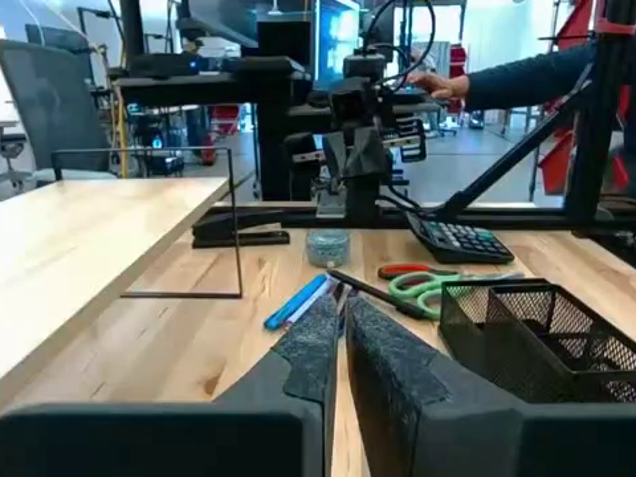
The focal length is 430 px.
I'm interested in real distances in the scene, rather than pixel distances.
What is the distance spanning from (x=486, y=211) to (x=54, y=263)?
2.259 feet

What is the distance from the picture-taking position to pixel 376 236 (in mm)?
723

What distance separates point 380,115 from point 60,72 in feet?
5.128

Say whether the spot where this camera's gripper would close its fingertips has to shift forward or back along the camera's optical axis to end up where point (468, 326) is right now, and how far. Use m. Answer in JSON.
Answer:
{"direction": "forward", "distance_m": 0.262}

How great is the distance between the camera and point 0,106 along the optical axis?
3.752 m

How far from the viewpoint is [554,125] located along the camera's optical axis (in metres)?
0.697

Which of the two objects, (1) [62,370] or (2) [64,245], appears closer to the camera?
(2) [64,245]

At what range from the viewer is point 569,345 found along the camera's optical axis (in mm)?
348

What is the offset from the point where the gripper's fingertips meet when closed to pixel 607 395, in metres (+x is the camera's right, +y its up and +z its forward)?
(0.162, -0.071, 0.143)

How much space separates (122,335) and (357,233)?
0.417 metres

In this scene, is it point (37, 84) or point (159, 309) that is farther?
point (37, 84)

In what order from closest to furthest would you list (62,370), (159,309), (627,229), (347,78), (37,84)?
1. (62,370)
2. (159,309)
3. (347,78)
4. (627,229)
5. (37,84)

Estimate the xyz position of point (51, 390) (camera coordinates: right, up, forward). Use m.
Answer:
(-0.232, -0.132, 0.361)

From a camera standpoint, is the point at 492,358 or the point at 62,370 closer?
the point at 492,358

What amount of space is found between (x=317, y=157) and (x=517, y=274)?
312mm

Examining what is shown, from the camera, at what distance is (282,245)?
2.245 ft

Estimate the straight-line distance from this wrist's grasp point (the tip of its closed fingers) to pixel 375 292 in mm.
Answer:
401

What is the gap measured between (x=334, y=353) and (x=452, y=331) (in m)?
0.361

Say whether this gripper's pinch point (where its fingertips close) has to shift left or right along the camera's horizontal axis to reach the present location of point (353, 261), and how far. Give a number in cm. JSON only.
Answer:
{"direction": "right", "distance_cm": 4.4}

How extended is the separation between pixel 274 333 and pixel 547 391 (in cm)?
25.6

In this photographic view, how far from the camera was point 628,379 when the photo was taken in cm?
24.8

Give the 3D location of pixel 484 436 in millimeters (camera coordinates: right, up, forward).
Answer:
(16, -19, 42)

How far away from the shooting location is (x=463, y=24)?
448.8cm

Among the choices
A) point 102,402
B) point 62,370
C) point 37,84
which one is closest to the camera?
point 102,402

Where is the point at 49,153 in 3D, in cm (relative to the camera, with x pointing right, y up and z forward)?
(-93.0, 29.6, 145.0)

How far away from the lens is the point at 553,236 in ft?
2.334

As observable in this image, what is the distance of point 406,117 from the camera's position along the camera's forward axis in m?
0.602
